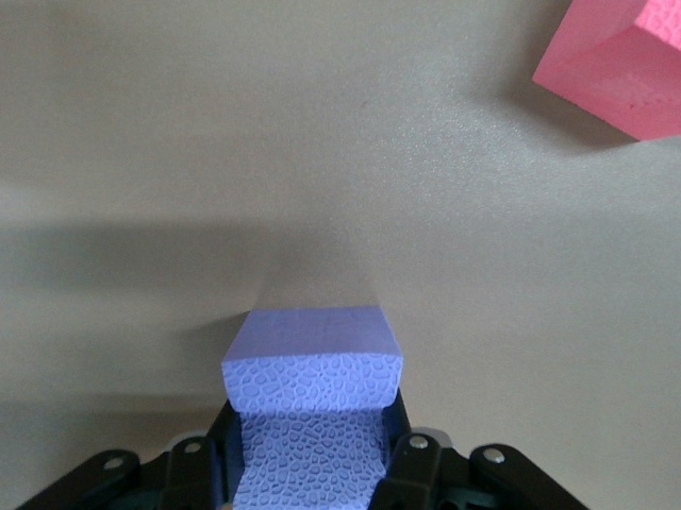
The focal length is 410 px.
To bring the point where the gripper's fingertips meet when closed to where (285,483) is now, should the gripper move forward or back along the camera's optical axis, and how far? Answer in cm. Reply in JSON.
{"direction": "back", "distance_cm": 2.9}

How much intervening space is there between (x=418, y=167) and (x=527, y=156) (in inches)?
1.95

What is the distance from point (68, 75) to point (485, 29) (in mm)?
176

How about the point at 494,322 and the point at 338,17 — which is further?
the point at 494,322

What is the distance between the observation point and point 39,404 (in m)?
0.191

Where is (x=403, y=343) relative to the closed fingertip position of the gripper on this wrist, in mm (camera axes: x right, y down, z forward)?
(40, -19, 31)

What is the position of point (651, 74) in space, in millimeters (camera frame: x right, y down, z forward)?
(104, -61, 137)

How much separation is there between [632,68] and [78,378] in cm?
25.7

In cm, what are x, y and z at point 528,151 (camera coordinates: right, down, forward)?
(8.3, -4.7, 18.3)

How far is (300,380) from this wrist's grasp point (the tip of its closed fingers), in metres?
0.038

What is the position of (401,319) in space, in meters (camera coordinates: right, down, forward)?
(0.027, 0.029, 0.193)

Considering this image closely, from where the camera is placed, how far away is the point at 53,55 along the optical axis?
16.8 cm

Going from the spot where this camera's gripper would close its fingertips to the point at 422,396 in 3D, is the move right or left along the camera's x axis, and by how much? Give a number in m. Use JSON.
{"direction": "right", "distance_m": 0.050}

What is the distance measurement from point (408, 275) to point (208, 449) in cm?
11.1

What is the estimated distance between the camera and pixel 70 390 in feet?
0.625

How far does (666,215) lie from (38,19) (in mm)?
287

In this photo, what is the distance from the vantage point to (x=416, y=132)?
0.180 m

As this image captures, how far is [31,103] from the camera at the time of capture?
0.170m

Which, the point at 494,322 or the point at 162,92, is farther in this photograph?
the point at 494,322

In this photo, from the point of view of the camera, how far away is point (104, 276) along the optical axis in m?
0.183

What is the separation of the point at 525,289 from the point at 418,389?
0.228ft

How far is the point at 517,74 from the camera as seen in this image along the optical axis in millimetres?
178

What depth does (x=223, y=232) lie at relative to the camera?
183mm

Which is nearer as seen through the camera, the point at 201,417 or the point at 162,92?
the point at 162,92

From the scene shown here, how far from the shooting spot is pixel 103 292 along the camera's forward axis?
184 millimetres
